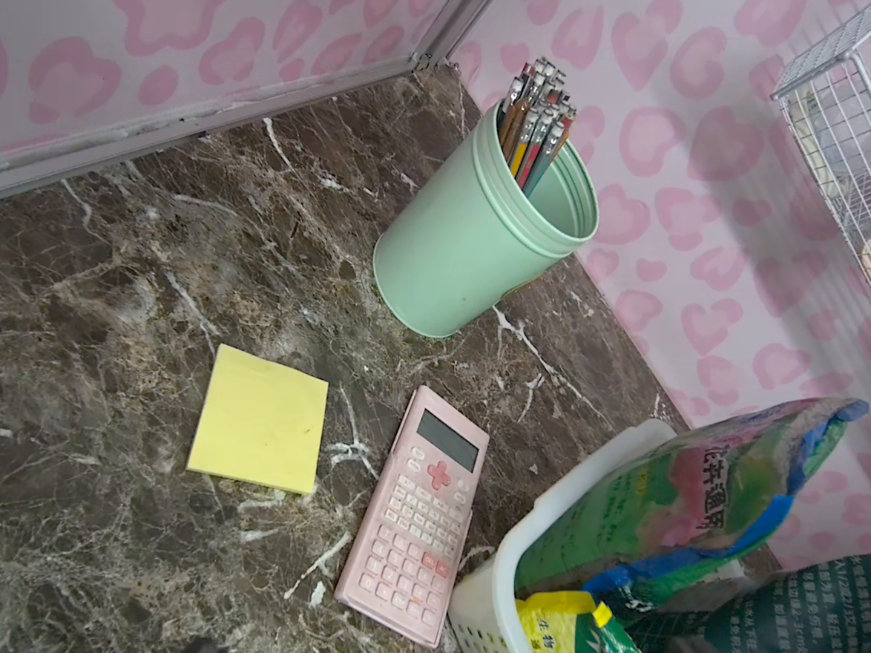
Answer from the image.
Query: Which way does the yellow sticky note at pixel <263, 411> travel if it's shoved inward, toward the photo's middle, right or left?
1. left
2. right
Result: 2
Query: Which image direction, right or left, takes a centred tool away from the yellow sticky note at pixel <263, 411>?
1. left
2. right
Result: 2
Query: Trimming the image upward from its lower edge, which of the yellow sticky note at pixel <263, 411> or the pink calculator at pixel <397, 578> is the first to be trimmed off?
1. the yellow sticky note
2. the pink calculator
Result: 2
